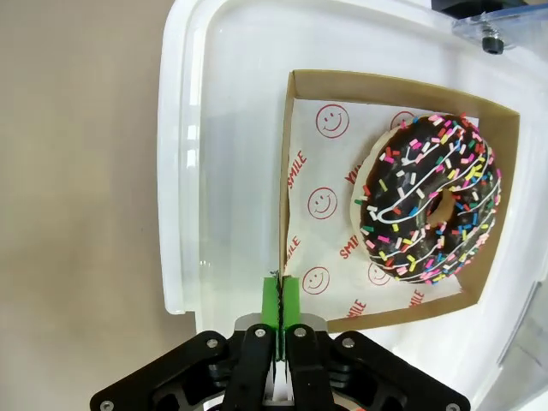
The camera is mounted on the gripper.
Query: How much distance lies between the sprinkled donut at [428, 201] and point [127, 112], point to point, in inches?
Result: 6.2
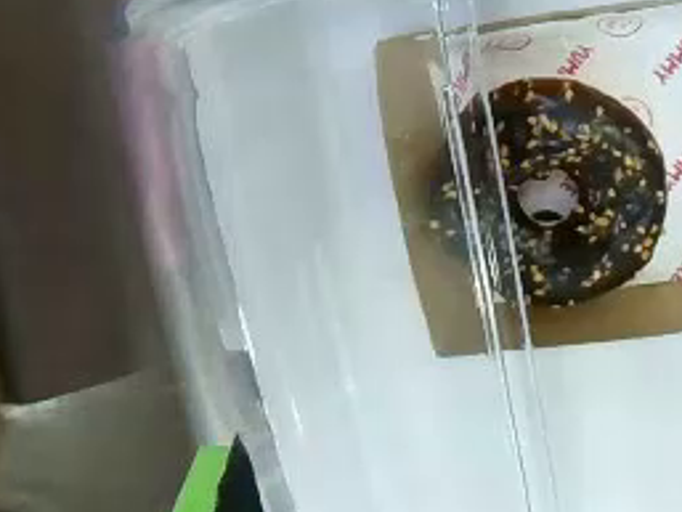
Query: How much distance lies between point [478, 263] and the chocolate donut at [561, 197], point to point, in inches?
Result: 1.7
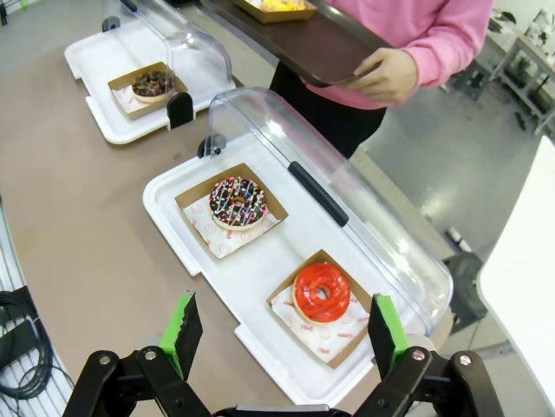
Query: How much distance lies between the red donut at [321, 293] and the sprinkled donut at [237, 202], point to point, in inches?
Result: 7.7
